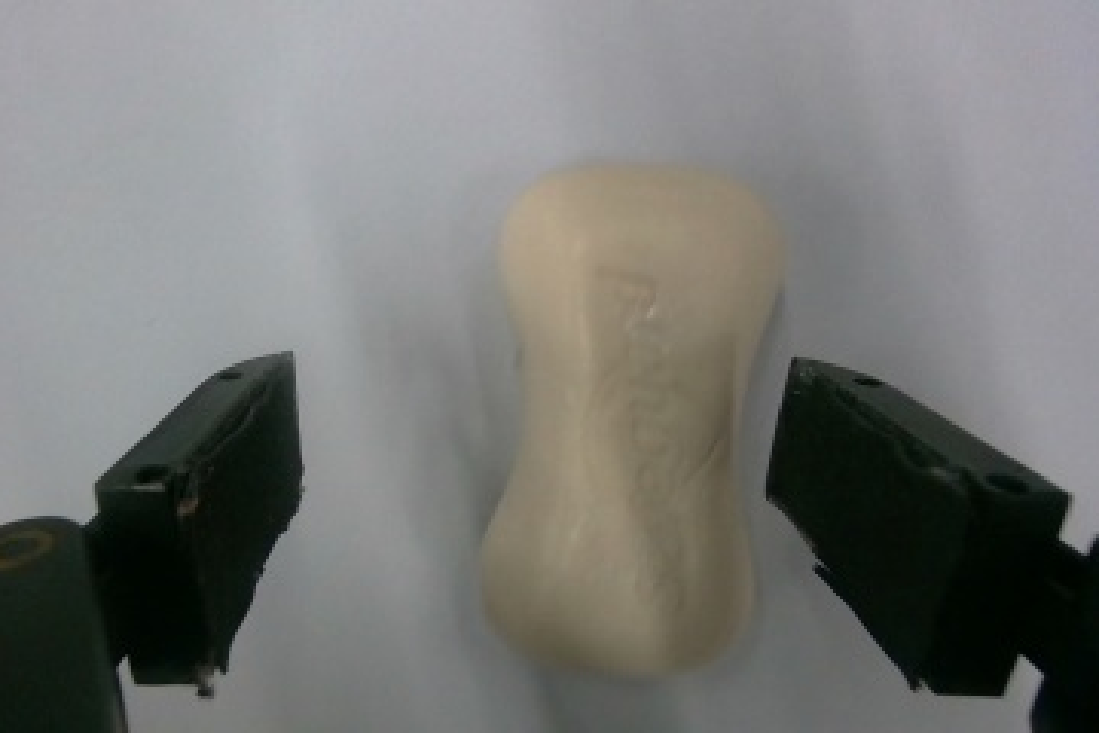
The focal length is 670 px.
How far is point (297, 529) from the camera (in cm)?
14.4
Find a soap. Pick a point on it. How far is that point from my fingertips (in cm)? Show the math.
Where the fingertips would meet: pixel (521, 404), depth ≈ 11.2 cm
Soap: pixel (633, 413), depth ≈ 10.9 cm
Ahead = object depth - fingertip depth = 10.9 - 11.2 = -0.3 cm
Right of the fingertips ≈ 1.8 cm
Down from the fingertips ≈ 0.1 cm
Distance = sqrt(ahead^2 + right^2 + down^2) = sqrt((-0.3)^2 + 1.8^2 + 0.1^2) = 1.8 cm
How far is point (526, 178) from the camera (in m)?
0.138
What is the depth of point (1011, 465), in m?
0.067
